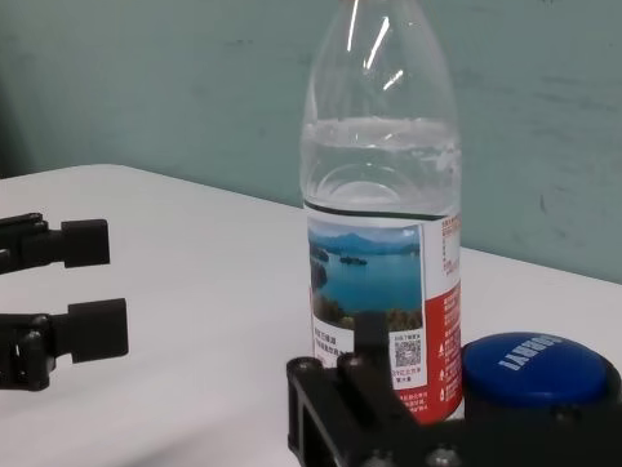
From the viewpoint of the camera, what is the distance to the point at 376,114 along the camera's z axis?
0.28 m

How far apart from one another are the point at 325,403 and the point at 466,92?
0.50 meters

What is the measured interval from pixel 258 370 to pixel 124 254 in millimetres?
256

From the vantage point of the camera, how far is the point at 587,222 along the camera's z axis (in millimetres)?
554

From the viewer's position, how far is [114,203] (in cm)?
83.2

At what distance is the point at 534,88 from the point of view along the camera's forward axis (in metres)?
0.56

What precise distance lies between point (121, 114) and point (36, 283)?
43.6 cm

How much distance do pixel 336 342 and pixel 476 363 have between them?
0.09m

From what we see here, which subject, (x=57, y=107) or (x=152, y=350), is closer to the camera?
(x=152, y=350)

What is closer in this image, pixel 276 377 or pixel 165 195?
pixel 276 377

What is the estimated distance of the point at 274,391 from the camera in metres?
0.43

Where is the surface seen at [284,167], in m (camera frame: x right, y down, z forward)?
(-0.027, -0.067, 0.789)

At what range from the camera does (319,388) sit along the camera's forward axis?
0.14 m

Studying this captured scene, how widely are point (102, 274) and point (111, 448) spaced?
0.26 meters

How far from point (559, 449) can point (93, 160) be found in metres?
1.04

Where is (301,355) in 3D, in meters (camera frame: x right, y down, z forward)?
(-0.006, 0.072, 0.466)

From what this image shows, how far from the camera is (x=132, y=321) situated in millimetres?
528

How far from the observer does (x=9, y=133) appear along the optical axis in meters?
1.27

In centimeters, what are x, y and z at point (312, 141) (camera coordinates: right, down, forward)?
(0.1, -3.5, 29.3)

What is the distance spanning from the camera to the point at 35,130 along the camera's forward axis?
119.4 cm

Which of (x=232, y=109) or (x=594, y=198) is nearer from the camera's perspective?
(x=594, y=198)

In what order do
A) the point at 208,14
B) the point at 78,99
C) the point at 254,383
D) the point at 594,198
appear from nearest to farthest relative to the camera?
1. the point at 254,383
2. the point at 594,198
3. the point at 208,14
4. the point at 78,99

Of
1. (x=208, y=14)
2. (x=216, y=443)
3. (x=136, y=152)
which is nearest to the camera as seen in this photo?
(x=216, y=443)
